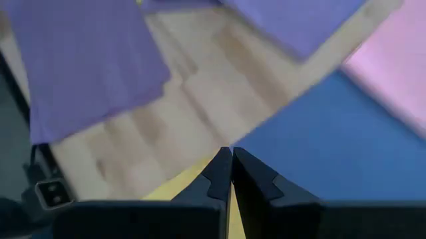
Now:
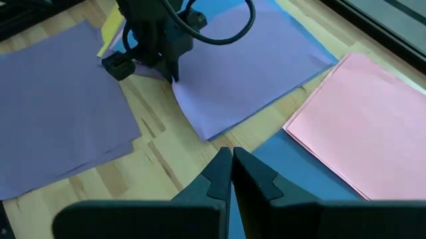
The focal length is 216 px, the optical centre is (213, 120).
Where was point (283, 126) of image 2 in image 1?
[343, 62]
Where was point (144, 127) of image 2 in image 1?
[175, 69]
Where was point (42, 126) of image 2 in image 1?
[72, 70]
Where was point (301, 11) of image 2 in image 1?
out of view
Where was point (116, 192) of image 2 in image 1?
[150, 138]
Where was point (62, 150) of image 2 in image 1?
[94, 95]
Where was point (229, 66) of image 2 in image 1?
out of view
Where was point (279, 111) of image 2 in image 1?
[338, 46]
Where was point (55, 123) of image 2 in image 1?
[84, 67]
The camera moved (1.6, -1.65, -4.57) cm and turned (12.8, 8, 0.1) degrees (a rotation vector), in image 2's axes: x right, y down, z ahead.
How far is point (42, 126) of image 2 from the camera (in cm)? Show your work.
Same point in image 1: (72, 70)
Lens distortion: small
With the camera's turn undone = (72, 70) rotated by (-12.8, -8, -0.1) degrees = (29, 117)
Shift in x = 29 - 42 = -13 px
Pixels from centre = 29 - 213 = -184 px
Depth = (focal length × move right - pixels from centre × move ahead) / shift = (216 × 1.6 - (-184) × (-4.57)) / (-13) = (345.6 - 840.88) / (-13) = -495.28 / (-13) = 38.1 cm
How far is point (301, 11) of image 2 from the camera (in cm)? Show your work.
Same point in image 1: out of view, so can't triangulate
Depth by eye ≈ 48.2 cm
